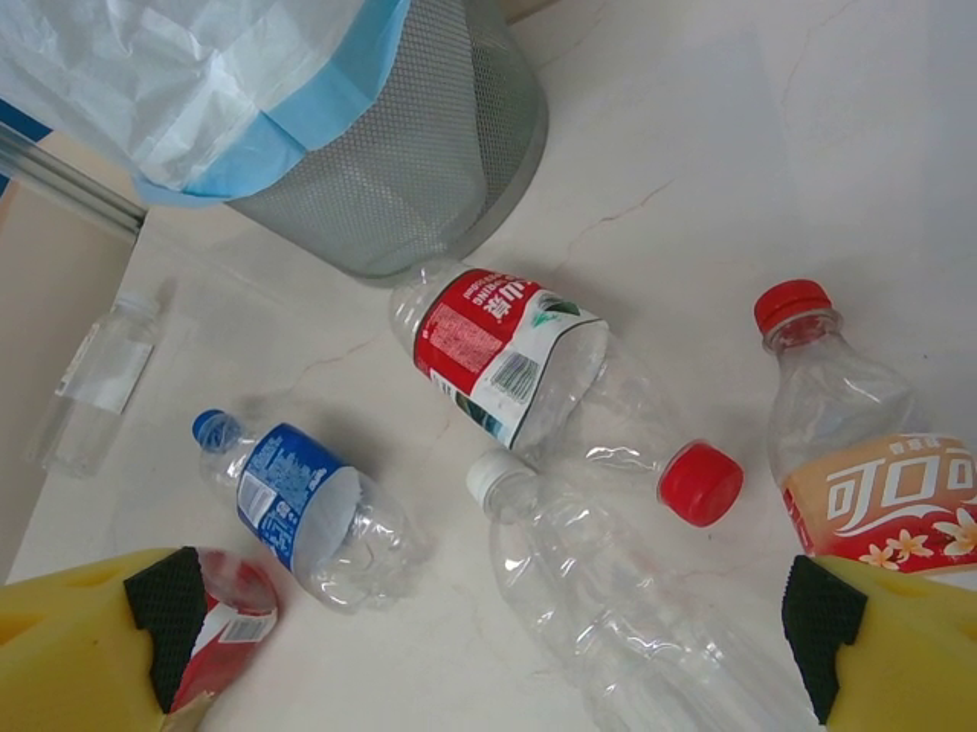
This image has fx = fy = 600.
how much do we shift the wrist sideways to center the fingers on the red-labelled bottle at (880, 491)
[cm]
Right 12.4 centimeters.

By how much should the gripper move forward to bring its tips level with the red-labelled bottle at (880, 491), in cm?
8.4 centimeters.

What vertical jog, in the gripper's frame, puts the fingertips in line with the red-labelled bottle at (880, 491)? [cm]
Down 4.9 centimeters.

